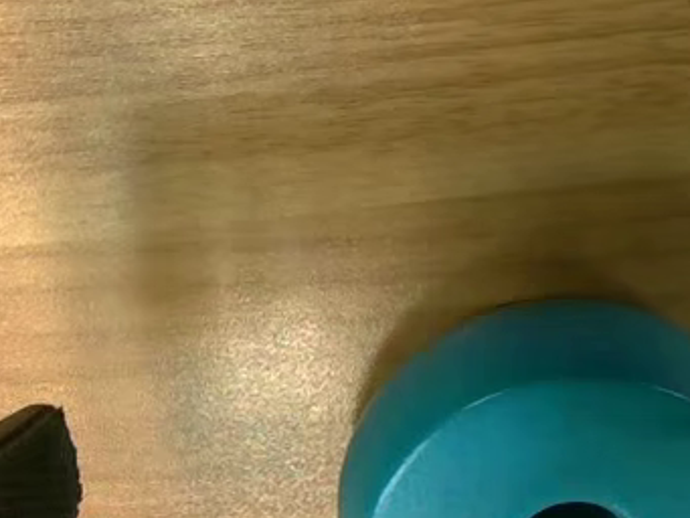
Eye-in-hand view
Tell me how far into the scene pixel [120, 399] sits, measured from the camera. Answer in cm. Depth: 12.5 centimeters.
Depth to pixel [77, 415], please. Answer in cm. Looks like 12.7 centimeters.
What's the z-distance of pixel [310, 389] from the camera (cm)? 12.2 centimeters or so.
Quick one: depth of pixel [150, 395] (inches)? It's 4.9 inches away.
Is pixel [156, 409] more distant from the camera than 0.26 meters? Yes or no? no
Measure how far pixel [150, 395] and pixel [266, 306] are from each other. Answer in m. Close to 0.023 meters.
